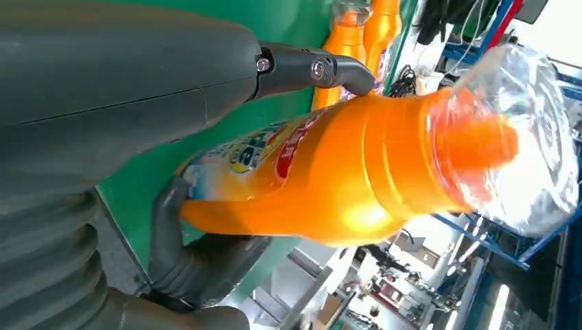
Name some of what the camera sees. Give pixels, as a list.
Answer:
- held orange bottle (344,171)

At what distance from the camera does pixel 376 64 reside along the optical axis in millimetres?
549

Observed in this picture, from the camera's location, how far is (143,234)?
33.7 centimetres

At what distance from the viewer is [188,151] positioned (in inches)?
13.54

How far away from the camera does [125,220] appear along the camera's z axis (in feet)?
1.01

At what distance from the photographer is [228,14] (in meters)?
0.31

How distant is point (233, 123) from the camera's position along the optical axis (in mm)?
389

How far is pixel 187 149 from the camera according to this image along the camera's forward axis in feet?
1.12
